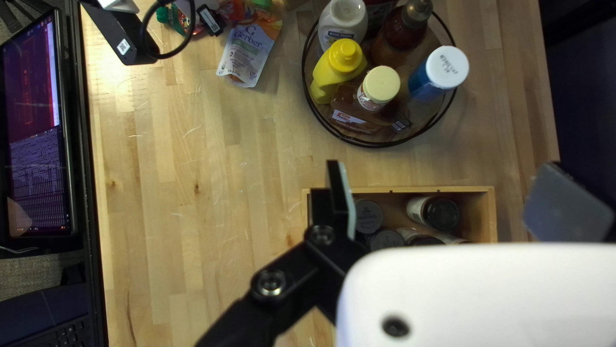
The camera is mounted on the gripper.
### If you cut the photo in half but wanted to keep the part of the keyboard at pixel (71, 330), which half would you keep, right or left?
left

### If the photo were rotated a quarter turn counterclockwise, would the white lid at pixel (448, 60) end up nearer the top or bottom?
top

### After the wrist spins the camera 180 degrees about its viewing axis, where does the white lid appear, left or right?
left

